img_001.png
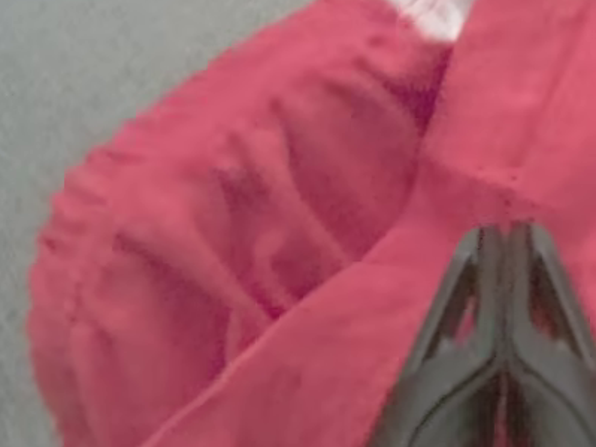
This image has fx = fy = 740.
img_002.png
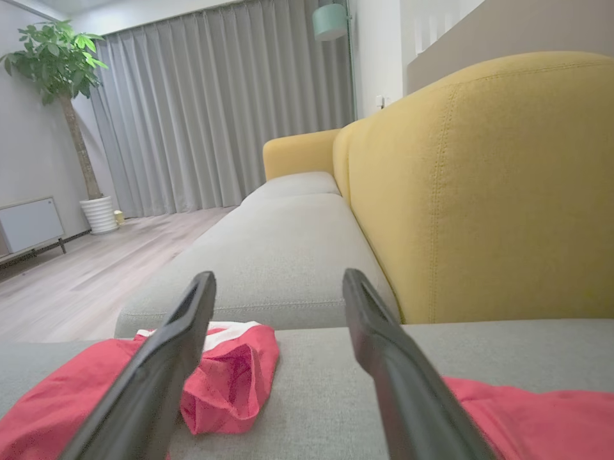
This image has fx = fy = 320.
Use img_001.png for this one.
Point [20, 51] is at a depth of 262 millimeters.
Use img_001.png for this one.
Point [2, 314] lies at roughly 179 millimeters from the camera.
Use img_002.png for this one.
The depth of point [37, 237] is 2199 millimeters.
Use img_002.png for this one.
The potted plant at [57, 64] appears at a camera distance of 2639 millimeters.
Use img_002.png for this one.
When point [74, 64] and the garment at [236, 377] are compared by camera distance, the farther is point [74, 64].
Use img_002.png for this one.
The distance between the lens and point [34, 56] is 2527 millimeters.
